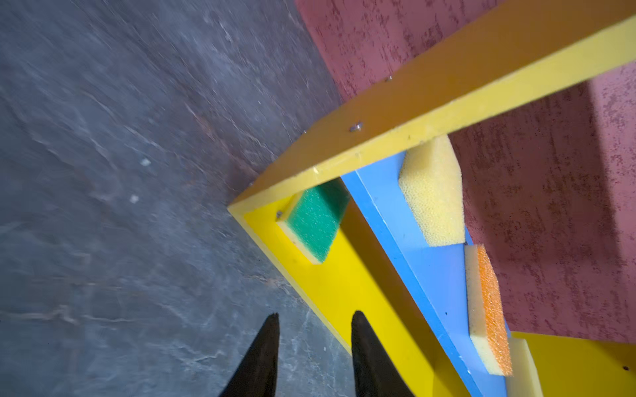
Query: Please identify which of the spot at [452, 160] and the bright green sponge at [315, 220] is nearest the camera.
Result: the spot at [452, 160]
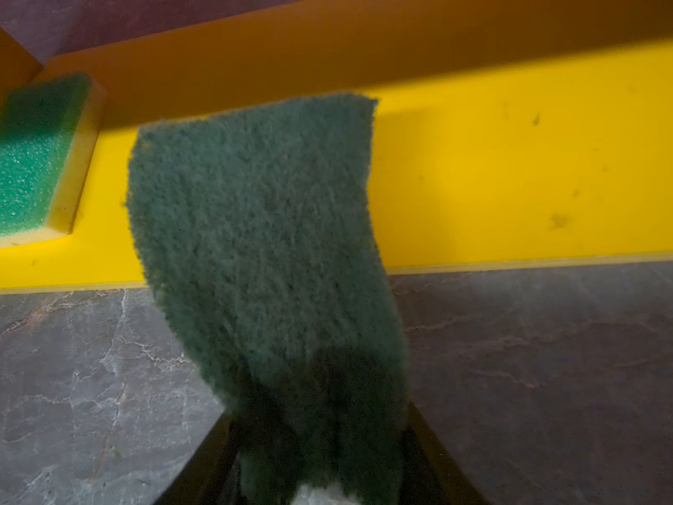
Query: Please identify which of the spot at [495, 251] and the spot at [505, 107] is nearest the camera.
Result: the spot at [495, 251]
